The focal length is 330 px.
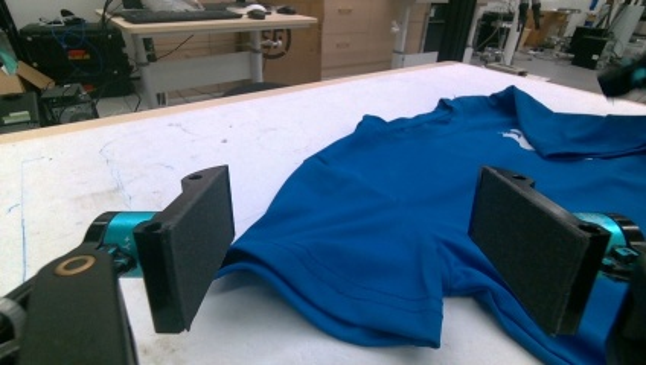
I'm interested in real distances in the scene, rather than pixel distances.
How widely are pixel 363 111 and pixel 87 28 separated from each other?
89.46 inches

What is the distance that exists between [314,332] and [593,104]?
0.520 m

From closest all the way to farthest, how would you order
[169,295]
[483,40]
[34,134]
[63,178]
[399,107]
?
[169,295] < [63,178] < [34,134] < [399,107] < [483,40]

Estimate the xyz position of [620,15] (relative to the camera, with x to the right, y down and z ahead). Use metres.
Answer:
(3.067, -1.722, 3.397)

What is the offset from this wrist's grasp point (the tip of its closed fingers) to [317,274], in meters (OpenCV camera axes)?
(-0.012, 0.036, 0.043)

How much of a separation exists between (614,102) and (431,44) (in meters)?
2.265

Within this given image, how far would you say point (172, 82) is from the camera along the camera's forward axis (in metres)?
1.610

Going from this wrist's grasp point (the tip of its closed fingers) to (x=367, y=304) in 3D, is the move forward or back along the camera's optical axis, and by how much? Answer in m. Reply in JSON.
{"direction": "forward", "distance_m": 0.038}

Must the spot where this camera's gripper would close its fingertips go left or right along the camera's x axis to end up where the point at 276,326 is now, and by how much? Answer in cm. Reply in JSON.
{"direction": "left", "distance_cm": 3.0}

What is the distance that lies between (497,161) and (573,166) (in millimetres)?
67

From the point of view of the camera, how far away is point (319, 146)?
0.978 ft

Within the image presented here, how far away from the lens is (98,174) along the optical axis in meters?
0.245

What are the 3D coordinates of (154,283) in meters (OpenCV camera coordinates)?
(-0.036, 0.021, 0.070)

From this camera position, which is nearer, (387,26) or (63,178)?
(63,178)

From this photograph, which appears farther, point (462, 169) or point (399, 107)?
point (399, 107)

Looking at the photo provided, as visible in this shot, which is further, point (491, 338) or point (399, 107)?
point (399, 107)

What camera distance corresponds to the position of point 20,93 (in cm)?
115.1

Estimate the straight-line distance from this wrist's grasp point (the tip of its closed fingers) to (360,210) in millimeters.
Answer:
100

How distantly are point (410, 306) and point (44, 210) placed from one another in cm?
22.5

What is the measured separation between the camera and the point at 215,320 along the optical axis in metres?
0.146

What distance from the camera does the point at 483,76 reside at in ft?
1.850

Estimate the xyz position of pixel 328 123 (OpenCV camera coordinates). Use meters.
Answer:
(0.005, -0.061, 0.346)

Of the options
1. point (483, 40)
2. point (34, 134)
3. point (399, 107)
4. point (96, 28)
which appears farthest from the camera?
point (483, 40)

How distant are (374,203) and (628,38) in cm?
477.1

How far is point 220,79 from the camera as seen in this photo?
1.734m

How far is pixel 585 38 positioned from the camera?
3.382 m

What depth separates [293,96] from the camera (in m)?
0.419
